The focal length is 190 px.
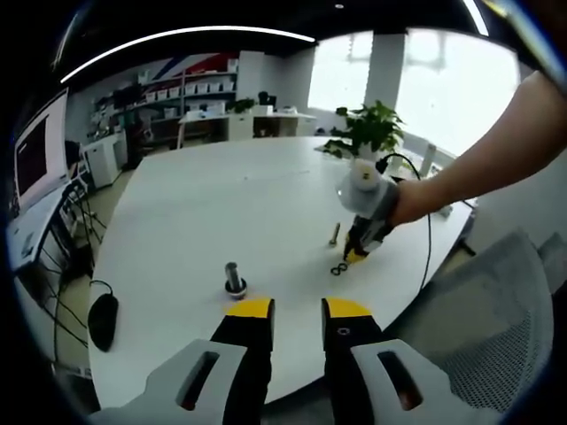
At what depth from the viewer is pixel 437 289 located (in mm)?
300

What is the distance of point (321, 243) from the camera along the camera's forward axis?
400 millimetres

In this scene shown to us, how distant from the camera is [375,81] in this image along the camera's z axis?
2.281 meters

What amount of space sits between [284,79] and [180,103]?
2891 mm

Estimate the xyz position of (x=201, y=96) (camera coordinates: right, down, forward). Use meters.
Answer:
(-2.463, -3.132, 3.721)

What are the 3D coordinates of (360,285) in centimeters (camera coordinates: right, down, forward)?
(11.9, 12.7, 31.5)

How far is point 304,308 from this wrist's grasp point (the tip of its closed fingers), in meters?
0.176

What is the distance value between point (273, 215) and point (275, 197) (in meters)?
0.087

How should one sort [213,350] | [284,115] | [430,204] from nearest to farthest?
1. [213,350]
2. [430,204]
3. [284,115]

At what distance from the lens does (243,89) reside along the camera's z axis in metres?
4.061

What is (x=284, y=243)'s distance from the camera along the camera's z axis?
1.269ft

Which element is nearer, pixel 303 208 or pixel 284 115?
pixel 303 208

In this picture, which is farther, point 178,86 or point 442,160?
point 178,86

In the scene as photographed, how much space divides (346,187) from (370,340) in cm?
21.7

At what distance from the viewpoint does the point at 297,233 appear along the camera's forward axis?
0.420 metres

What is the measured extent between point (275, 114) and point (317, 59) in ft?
6.726

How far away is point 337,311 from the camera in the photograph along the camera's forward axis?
0.090 m

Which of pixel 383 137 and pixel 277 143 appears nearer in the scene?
pixel 383 137

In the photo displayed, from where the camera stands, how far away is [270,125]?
338.0 cm

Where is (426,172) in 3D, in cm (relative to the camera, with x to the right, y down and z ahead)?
(83.6, -28.3, 96.3)

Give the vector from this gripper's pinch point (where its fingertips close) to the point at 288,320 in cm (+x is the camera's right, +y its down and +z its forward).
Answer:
(-0.8, 10.5, 12.7)

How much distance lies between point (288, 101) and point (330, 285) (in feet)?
16.760

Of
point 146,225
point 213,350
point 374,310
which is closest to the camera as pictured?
point 213,350

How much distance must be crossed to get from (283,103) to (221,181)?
16.203 ft

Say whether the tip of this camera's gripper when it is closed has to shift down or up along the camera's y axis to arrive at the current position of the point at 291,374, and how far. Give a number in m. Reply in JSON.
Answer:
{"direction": "down", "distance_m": 0.157}

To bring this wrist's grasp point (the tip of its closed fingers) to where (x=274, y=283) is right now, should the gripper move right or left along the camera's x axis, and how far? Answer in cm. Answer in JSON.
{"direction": "left", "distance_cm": 3.4}

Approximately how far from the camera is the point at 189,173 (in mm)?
626
